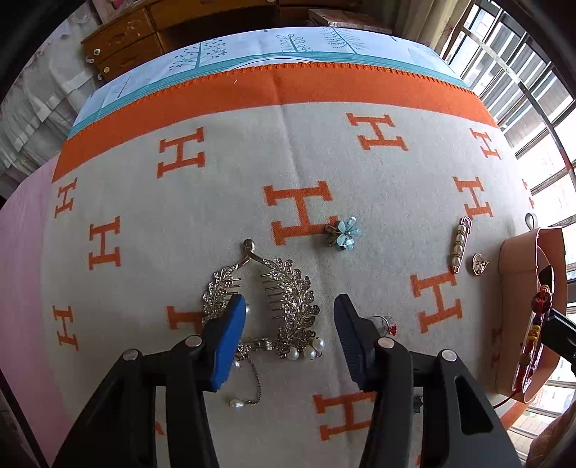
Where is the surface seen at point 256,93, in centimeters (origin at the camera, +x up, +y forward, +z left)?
(14.5, 17.7, 3.0)

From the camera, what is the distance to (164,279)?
0.458ft

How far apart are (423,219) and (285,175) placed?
0.113m

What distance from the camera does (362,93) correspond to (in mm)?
178

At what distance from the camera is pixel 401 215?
149mm

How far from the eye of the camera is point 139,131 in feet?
0.560

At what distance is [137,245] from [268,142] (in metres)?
0.132

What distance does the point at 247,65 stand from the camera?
0.192m

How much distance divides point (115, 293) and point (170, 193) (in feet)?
0.307

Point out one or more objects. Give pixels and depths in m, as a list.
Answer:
- beige blanket (252,151): 0.161 m

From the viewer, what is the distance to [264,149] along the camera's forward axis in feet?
0.528

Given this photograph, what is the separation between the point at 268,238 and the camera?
146 mm

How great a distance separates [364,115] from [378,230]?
0.369 ft

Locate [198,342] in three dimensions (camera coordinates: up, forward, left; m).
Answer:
(-0.039, 0.076, 0.035)

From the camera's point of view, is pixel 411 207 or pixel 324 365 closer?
pixel 324 365

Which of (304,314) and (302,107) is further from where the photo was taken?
(302,107)

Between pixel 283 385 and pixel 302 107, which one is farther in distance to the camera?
pixel 302 107

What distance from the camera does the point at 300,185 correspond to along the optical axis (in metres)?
0.154
